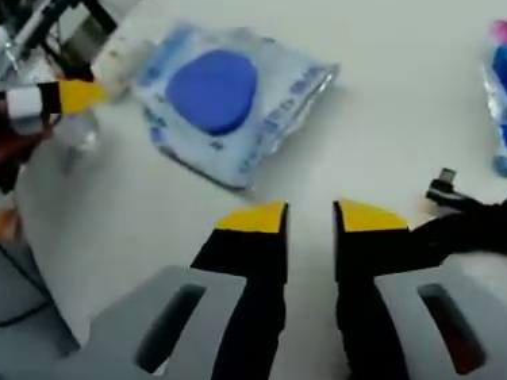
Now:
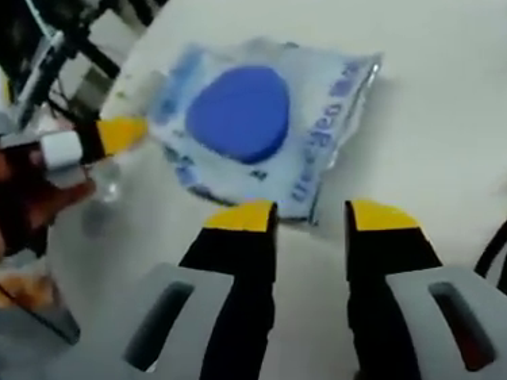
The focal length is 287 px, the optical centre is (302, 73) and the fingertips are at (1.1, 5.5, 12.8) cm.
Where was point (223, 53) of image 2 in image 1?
[211, 35]
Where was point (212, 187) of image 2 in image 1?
[178, 149]
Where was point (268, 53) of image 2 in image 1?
[250, 43]
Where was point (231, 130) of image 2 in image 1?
[203, 104]
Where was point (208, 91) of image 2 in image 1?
[191, 65]
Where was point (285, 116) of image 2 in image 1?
[249, 102]
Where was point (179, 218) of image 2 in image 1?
[146, 172]
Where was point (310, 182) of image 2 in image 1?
[254, 160]
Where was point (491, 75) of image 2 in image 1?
[433, 104]
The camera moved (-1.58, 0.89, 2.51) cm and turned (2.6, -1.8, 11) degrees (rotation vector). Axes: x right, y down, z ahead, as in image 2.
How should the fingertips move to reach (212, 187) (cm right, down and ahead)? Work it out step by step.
In image 1: (178, 149)
Lens distortion: too large to triangulate
Estimated depth ≈ 17.5 cm
Right of the camera ≈ -6.0 cm
Down from the camera ≈ 7.6 cm
Offset = (right, down, depth) − fingertips = (-6.0, 7.6, 17.5) − (1.1, 5.5, 12.8) = (-7.1, 2.1, 4.7) cm
Between the fingers? no
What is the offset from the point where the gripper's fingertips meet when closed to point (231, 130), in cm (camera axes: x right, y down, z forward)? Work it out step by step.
In image 1: (203, 104)
Lens distortion: too large to triangulate
Estimated depth ≈ 19.3 cm
Right of the camera ≈ -4.9 cm
Down from the camera ≈ 4.0 cm
Offset = (right, down, depth) − fingertips = (-4.9, 4.0, 19.3) − (1.1, 5.5, 12.8) = (-6.0, -1.5, 6.5) cm
Between the fingers? no
